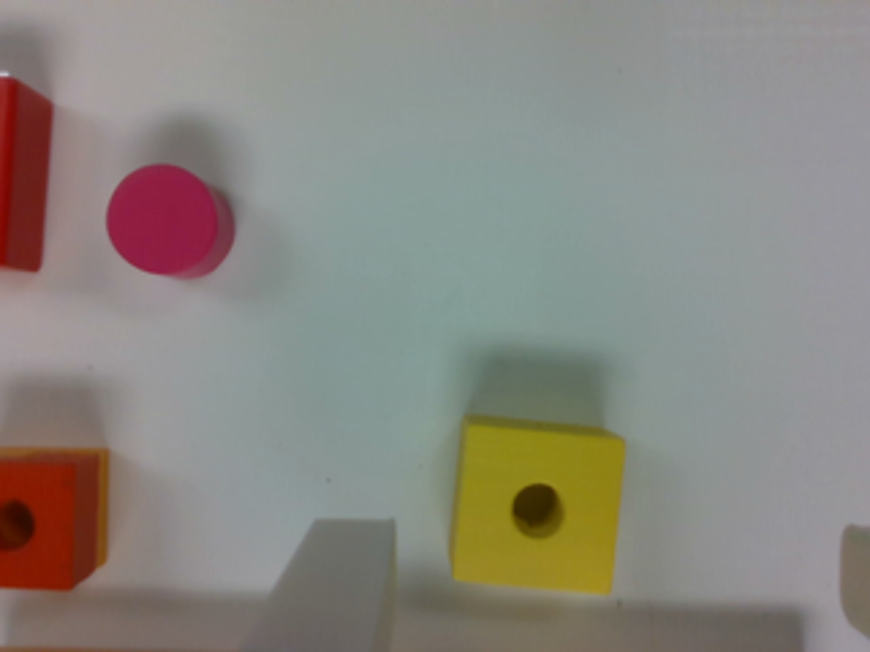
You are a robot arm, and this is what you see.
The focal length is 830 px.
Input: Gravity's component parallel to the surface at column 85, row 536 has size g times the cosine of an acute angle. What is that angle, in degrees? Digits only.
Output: 1
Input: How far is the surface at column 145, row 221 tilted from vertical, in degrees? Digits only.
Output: 87
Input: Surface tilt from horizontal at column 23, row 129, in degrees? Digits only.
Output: 84
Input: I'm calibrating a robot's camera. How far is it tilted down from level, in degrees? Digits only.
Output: 88
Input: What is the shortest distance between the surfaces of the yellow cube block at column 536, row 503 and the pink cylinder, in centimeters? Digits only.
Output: 9.1
